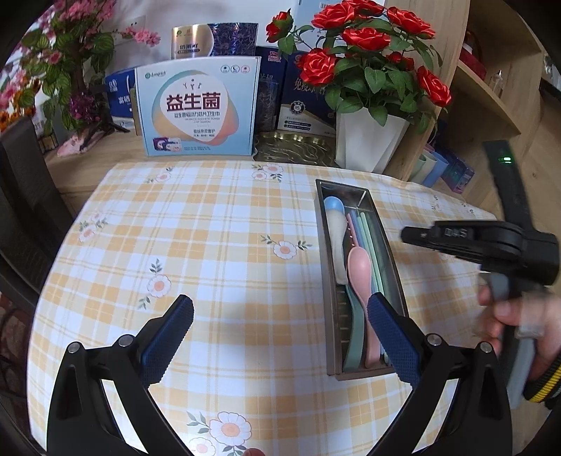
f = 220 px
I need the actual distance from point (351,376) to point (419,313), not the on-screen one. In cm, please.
16.4

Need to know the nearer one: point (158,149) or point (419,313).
point (419,313)

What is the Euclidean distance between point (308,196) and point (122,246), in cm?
31.1

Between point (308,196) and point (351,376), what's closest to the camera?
point (351,376)

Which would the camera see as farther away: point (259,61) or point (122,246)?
point (259,61)

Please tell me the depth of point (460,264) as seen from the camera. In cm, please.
32.0

